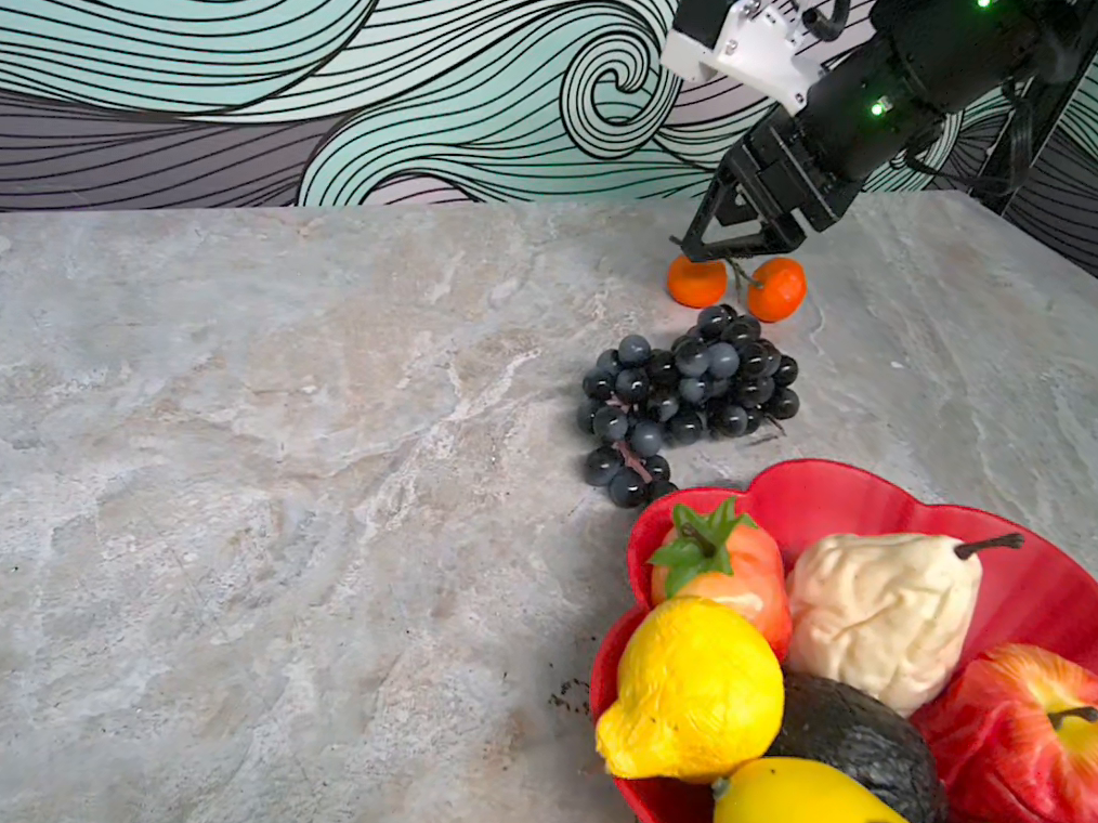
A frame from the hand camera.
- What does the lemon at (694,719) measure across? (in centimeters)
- 5.0cm
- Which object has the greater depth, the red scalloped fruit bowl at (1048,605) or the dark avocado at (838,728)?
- the red scalloped fruit bowl
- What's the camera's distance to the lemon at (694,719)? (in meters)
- 0.221m
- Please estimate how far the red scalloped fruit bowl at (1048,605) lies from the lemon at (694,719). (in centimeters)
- 21.1cm
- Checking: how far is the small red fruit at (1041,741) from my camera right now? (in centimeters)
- 24.1cm
